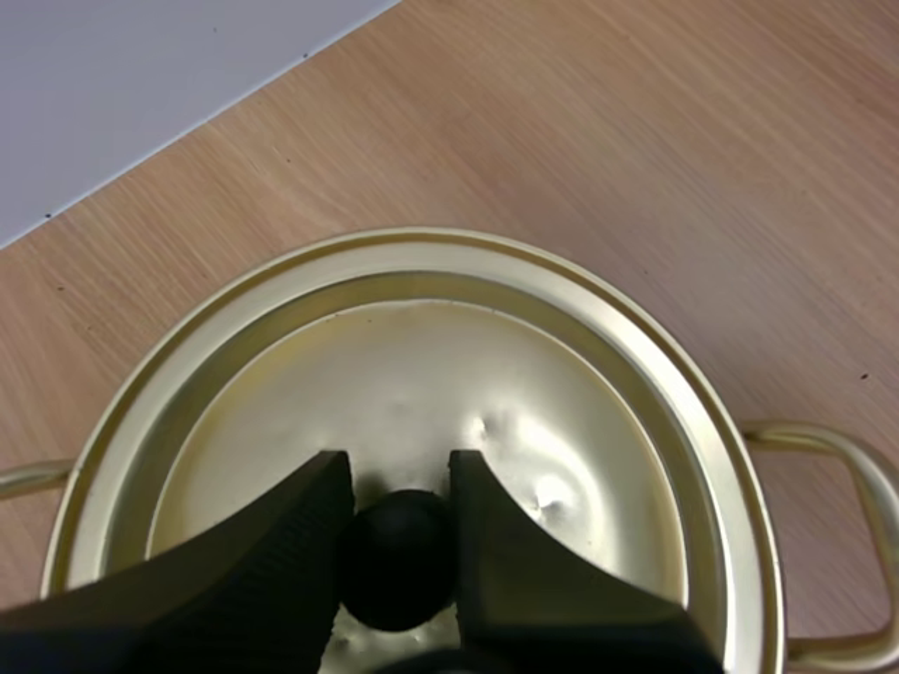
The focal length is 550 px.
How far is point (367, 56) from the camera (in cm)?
26.3
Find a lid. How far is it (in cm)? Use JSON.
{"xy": [398, 347], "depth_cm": 14.9}
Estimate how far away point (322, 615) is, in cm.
10.2
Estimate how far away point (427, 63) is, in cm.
26.0
